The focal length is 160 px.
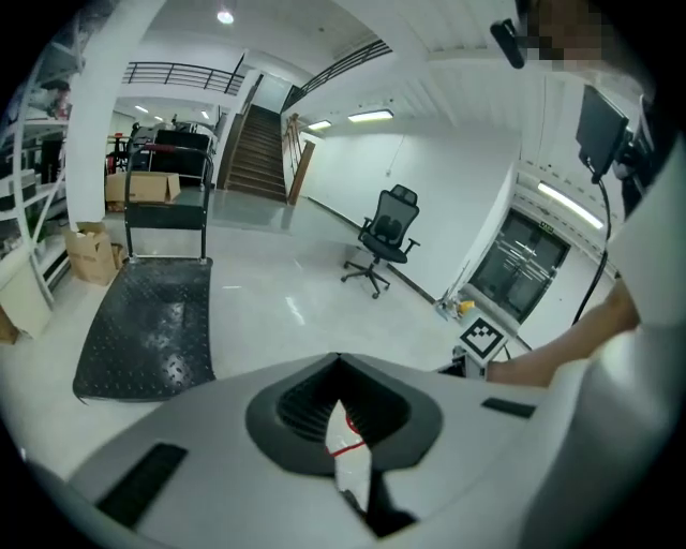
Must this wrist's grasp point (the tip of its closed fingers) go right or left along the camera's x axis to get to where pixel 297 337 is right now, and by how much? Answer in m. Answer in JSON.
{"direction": "left", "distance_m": 0.277}

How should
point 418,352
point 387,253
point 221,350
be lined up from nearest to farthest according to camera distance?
point 221,350 → point 418,352 → point 387,253

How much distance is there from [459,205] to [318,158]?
4391mm

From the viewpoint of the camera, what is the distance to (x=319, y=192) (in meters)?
4.375

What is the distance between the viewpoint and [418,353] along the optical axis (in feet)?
3.955

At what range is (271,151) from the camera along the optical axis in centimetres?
334.6

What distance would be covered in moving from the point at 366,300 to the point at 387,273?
1.038m

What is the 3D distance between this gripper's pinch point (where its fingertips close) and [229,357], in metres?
0.863

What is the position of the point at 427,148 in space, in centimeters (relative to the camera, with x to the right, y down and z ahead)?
(139.7, -206.8, 206.0)

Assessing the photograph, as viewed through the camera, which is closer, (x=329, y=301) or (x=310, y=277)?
(x=329, y=301)

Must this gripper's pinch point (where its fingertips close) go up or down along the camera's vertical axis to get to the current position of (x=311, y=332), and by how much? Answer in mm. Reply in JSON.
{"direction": "down", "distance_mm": 323}

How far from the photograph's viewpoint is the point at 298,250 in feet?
5.517

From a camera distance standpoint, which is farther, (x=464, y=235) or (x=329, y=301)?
(x=464, y=235)

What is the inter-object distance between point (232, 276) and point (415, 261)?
2.362m

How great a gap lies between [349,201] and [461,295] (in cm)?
347.3

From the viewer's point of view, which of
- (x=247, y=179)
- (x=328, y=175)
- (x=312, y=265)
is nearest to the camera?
(x=312, y=265)

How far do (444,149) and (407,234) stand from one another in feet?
4.878

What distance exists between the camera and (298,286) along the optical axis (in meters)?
1.362

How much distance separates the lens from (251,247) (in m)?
1.375

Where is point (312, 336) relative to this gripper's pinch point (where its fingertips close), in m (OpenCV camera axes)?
(-0.194, 0.339, 0.884)

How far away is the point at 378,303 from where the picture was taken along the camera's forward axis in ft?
5.371

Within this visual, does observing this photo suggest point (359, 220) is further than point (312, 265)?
Yes

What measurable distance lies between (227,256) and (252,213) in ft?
2.229

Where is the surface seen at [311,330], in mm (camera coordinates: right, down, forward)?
(-197, 367, 1024)

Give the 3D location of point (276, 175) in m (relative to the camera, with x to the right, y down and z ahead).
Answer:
(-1.440, -2.206, 3.102)

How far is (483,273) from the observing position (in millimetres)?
3400

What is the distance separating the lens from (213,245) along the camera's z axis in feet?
3.823
